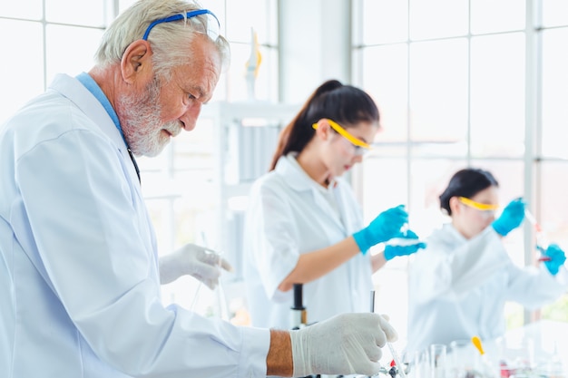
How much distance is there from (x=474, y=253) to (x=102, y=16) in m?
1.95

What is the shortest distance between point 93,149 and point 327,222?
4.36 ft

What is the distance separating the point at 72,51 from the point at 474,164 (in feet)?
6.89

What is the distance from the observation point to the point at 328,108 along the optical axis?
228 cm

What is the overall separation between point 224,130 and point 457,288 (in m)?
1.21

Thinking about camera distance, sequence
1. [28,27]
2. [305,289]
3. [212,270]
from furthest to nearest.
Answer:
[28,27] > [305,289] > [212,270]

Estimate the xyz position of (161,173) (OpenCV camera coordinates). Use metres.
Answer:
(-0.63, -0.08, 3.31)

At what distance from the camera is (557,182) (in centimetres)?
323

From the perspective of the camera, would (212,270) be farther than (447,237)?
No

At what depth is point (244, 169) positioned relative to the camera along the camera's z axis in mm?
3033

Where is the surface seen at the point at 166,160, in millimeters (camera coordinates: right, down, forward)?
(-598, -143, 3301)

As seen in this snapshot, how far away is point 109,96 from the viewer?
4.38 feet

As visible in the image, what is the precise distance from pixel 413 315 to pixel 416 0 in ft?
5.98

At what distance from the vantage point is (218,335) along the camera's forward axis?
1127mm

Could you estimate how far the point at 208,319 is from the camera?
115 cm

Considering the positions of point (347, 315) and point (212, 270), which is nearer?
point (347, 315)

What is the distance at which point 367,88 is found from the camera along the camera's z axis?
3.88 m

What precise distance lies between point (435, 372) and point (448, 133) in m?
2.10

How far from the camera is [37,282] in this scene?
1153mm

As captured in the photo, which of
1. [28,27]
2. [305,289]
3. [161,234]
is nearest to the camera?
[305,289]

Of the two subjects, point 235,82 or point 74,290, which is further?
point 235,82

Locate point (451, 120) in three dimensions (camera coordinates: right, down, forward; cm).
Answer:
(91, -38, 354)

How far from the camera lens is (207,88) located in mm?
1340
